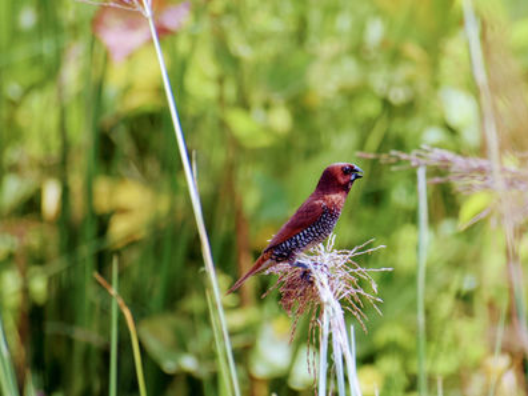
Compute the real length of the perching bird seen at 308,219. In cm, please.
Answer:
11.0 centimetres
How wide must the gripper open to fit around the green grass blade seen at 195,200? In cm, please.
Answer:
0.5 centimetres
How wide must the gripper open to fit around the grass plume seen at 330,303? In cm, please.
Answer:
5.8 centimetres
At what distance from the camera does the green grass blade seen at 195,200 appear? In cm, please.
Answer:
71.7 centimetres
